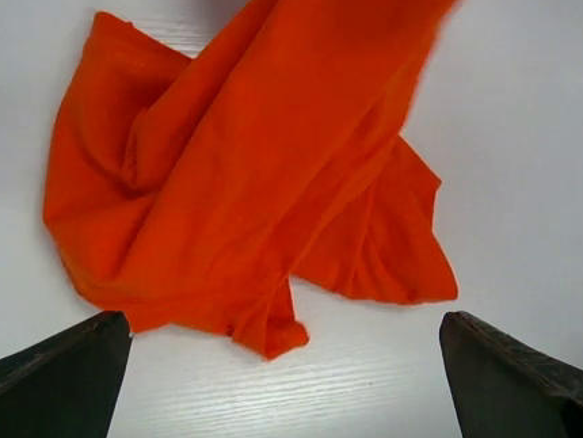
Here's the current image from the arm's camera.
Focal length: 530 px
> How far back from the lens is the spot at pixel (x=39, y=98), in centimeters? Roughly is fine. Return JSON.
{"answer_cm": 31}
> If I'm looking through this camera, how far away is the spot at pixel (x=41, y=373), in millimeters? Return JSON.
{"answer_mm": 100}
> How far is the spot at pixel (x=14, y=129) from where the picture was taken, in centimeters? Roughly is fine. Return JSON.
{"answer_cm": 30}
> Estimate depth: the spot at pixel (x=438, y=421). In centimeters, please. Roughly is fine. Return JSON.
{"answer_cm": 39}
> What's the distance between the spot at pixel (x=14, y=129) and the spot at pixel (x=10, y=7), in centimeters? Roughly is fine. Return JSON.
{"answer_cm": 7}
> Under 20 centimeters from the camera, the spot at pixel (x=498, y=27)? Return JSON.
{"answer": false}
